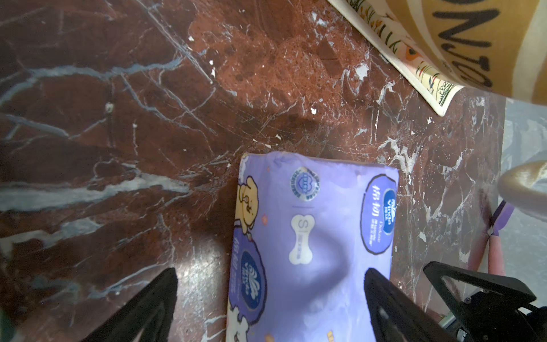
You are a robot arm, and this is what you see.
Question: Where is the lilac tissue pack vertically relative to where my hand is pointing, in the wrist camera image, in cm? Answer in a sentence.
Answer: To line the gripper up with the lilac tissue pack in its own frame, it must move 2.6 cm up.

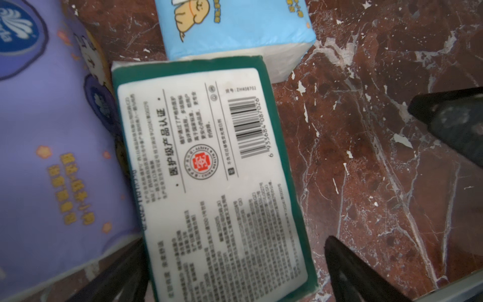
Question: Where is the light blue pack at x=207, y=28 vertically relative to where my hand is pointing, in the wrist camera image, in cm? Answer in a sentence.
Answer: To line the gripper up with the light blue pack at x=207, y=28 in its own frame, it must move 10.2 cm up.

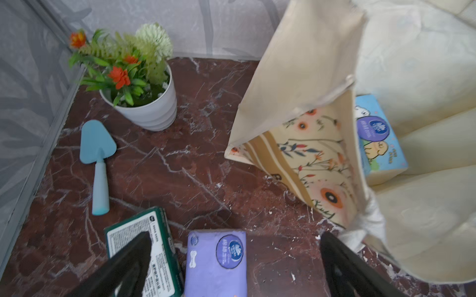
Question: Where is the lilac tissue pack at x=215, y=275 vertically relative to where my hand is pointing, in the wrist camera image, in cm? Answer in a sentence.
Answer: To line the gripper up with the lilac tissue pack at x=215, y=275 in its own frame, it must move 19.4 cm down.

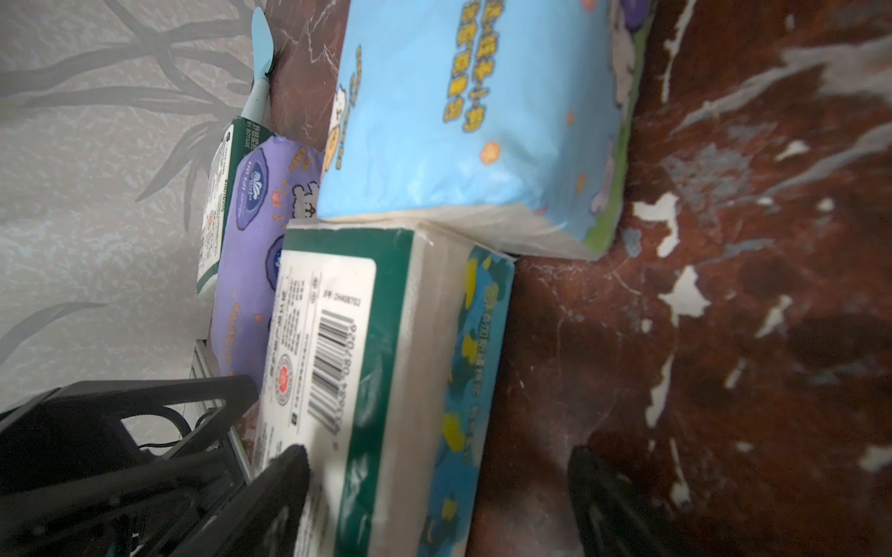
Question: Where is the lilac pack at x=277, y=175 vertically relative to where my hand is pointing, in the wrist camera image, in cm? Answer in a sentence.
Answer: To line the gripper up with the lilac pack at x=277, y=175 in its own frame, it must move 6.1 cm up.

